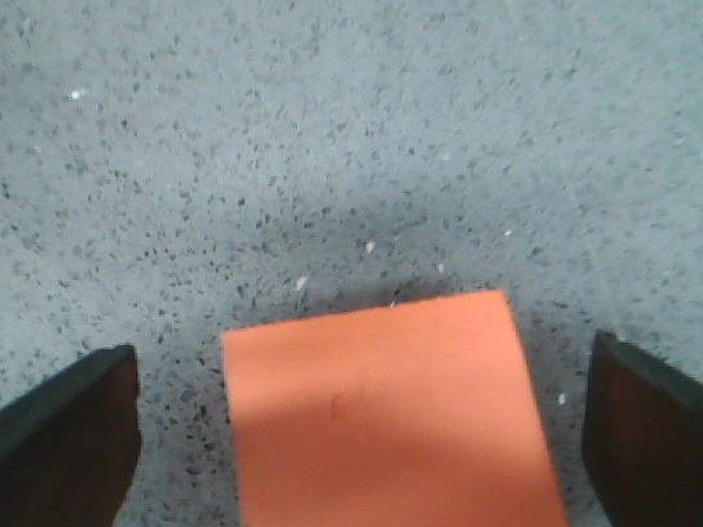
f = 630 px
[request] Given the spot at pixel <634, 357> and the spot at pixel <532, 409>, return the one closer to the camera.
[reply] The spot at pixel <634, 357>
[request] Given the spot at pixel <181, 385> and the spot at pixel <334, 344>, return the one closer to the camera.
[reply] The spot at pixel <334, 344>
[request] Given the spot at pixel <569, 398> and the spot at pixel <585, 13>, return the one closer to the camera.
[reply] The spot at pixel <569, 398>
[request] From where this photo was taken, how far away is the spot at pixel <470, 514>?
[reply] 4.6 inches
[request] Length of the straight line joining the spot at pixel <181, 385> and the spot at pixel <532, 409>?
[reply] 3.9 inches
